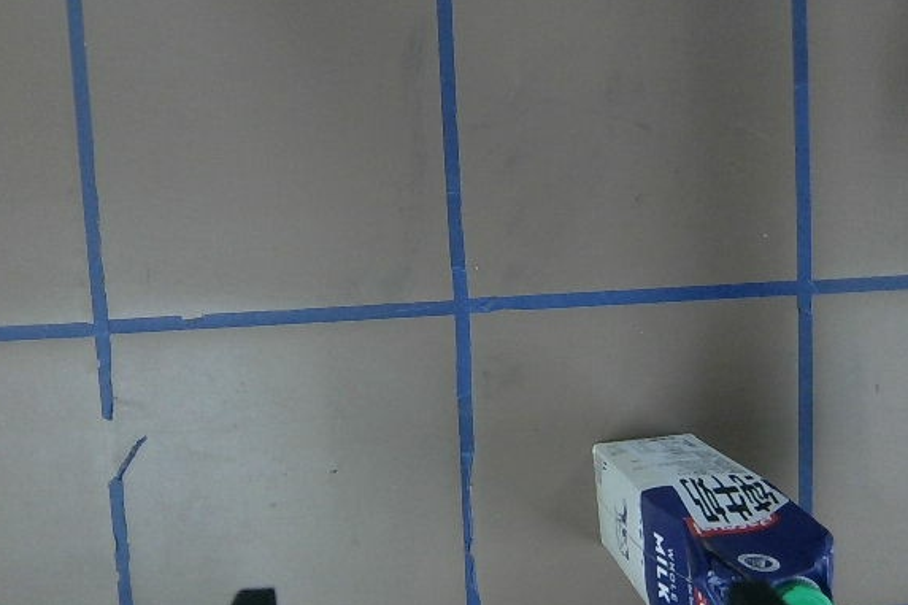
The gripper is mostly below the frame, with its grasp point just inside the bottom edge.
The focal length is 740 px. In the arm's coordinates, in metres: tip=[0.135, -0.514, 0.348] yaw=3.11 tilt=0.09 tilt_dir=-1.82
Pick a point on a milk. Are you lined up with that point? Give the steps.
Milk: pixel (718, 548)
Where the gripper would land: (453, 404)
Gap right in the picture ~ 0.121 m
Gap up in the picture ~ -0.051 m
Picture right, in the arm's axes = (cos(yaw), sin(yaw)) = (cos(3.11), sin(3.11)) = (-1.000, 0.032)
Picture up, in the arm's axes = (-sin(yaw), cos(yaw)) = (-0.032, -1.000)
Move = gap right * picture right + gap up * picture up = 0.121 * (-1.000, 0.032) + (-0.051) * (-0.032, -1.000) = (-0.119, 0.055) m
New position = tip + move = (0.135, -0.514) + (-0.119, 0.055) = (0.016, -0.459) m
Distance to move = sqrt((-0.119)**2 + 0.055**2) = 0.131 m
Lined up (within 0.02 m)? 0.131 >= 0.02, so no
